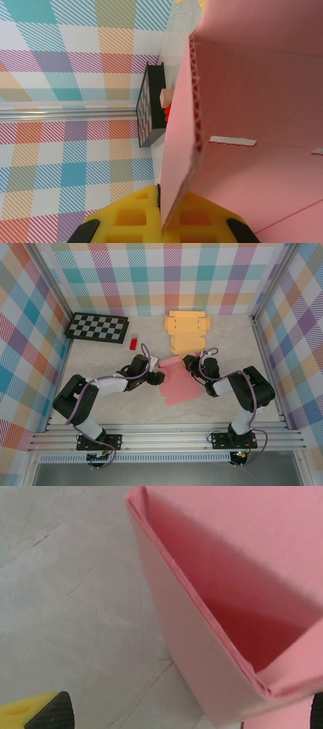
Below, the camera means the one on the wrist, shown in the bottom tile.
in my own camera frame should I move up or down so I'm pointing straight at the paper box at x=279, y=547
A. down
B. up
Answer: B. up
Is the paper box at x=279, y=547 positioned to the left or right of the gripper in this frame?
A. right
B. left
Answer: A. right
